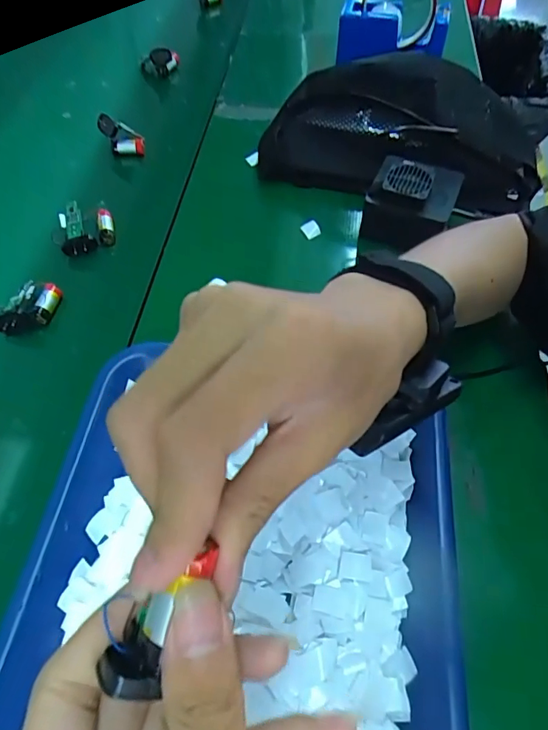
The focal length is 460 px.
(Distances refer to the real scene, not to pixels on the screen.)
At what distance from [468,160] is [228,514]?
441 mm

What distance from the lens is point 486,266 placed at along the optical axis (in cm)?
30.0

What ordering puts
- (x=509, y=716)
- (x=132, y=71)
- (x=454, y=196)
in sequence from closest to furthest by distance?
(x=509, y=716)
(x=454, y=196)
(x=132, y=71)

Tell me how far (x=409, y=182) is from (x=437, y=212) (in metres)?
0.036

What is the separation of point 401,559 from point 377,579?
20 millimetres

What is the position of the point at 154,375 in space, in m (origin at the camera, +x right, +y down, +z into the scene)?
(-0.035, 0.003, 0.134)

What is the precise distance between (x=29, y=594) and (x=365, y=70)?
53.6cm

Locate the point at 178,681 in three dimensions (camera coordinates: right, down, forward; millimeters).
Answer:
(-25, 84, 121)

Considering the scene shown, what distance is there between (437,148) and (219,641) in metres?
0.481

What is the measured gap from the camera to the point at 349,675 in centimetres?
25.1

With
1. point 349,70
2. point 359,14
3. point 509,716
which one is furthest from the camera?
point 359,14

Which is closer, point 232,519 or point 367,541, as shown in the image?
point 232,519

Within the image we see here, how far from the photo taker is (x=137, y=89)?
62.6 cm

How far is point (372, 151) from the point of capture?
468mm

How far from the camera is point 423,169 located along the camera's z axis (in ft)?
1.379

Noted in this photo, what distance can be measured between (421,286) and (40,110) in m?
0.586

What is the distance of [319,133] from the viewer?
481 mm

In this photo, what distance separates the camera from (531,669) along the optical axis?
0.290 meters

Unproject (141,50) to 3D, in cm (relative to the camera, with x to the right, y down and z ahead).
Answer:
(-17.9, -42.6, 61.9)

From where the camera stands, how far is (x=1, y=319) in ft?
1.287

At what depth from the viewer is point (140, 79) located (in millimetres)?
626

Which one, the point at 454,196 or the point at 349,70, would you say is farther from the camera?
the point at 349,70

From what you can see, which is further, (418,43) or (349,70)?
(418,43)
